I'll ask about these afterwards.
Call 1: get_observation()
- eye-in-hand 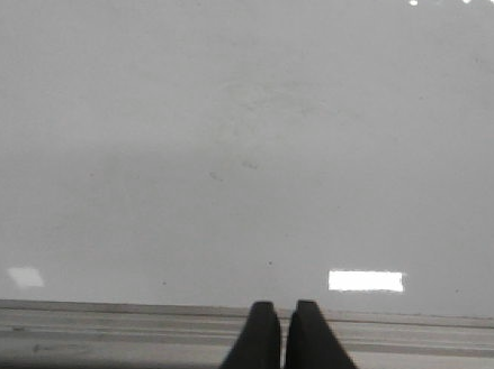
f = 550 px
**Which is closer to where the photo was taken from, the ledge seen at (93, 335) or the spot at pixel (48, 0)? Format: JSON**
{"estimate": "ledge seen at (93, 335)"}

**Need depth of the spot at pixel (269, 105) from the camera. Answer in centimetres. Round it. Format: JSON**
{"estimate_cm": 20}

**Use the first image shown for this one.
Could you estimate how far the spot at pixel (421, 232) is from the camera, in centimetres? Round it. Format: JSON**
{"estimate_cm": 19}

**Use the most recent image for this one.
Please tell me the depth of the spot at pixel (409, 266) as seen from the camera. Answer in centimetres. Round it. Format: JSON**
{"estimate_cm": 19}

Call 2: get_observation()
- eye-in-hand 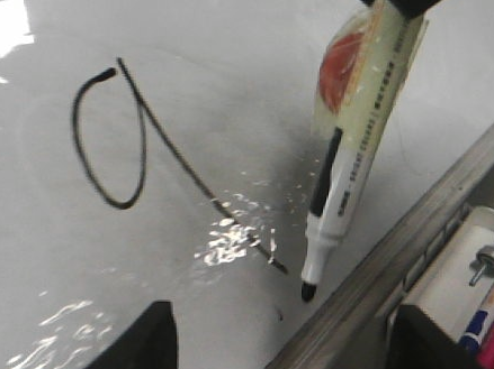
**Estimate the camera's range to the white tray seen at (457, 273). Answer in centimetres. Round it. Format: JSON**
{"estimate_cm": 51}

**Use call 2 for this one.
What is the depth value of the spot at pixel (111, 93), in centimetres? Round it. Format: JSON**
{"estimate_cm": 24}

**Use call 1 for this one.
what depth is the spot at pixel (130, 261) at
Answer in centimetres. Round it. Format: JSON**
{"estimate_cm": 20}

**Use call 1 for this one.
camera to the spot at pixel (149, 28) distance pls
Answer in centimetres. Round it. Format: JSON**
{"estimate_cm": 20}

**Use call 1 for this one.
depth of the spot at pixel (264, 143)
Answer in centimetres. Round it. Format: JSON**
{"estimate_cm": 19}

